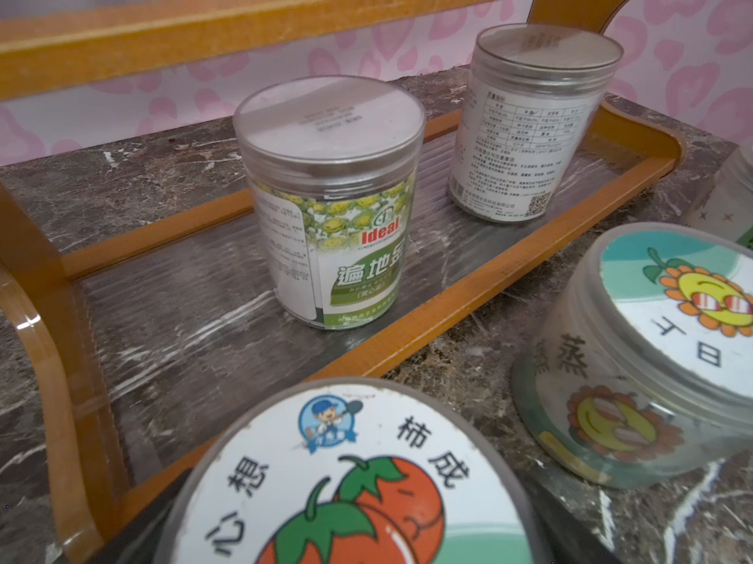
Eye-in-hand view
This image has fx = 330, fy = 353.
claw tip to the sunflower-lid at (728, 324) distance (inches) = 5.4
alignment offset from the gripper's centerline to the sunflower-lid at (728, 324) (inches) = right 5.1, up 1.1
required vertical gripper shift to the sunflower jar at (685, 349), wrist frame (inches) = up 1.0
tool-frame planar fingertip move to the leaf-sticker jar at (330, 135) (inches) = left 0.4, up 3.2
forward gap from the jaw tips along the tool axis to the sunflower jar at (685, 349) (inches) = 1.1
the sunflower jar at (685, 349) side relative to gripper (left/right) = right
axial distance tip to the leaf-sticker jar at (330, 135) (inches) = 3.3
